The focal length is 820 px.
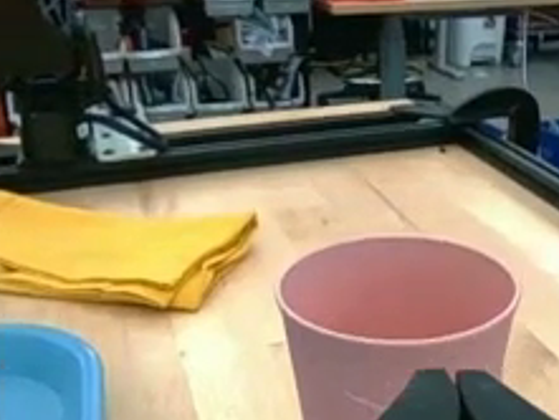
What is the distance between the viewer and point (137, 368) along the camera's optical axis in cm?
44.0

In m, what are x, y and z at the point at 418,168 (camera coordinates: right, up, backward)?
(0.125, 0.037, -0.724)

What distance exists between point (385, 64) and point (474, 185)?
2.130m

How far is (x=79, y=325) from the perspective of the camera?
491 millimetres

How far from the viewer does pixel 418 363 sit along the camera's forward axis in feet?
0.788

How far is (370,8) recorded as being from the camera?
92.89 inches

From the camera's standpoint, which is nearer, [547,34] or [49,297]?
[49,297]

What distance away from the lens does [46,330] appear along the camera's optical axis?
437mm

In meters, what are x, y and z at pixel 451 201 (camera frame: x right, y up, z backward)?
(0.137, 0.007, -0.640)

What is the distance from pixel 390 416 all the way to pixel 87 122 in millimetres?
678

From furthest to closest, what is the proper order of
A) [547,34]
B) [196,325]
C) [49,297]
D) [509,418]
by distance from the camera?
[547,34] → [49,297] → [196,325] → [509,418]

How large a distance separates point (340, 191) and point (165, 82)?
1874 millimetres

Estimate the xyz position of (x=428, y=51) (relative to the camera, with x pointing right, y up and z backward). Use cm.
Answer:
(78.9, 82.3, -427.2)

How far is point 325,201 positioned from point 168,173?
0.511 feet

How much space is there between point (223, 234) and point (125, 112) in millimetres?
249

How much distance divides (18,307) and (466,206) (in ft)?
1.092

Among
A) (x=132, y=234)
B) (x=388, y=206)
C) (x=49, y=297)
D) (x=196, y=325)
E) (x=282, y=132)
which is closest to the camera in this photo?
(x=196, y=325)

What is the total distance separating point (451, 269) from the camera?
0.293m

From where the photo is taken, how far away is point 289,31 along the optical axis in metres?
2.397

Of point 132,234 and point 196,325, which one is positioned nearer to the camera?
point 196,325

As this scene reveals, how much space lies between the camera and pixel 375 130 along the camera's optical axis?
77.7cm

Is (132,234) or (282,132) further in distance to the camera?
(282,132)

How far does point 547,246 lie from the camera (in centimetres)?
55.2
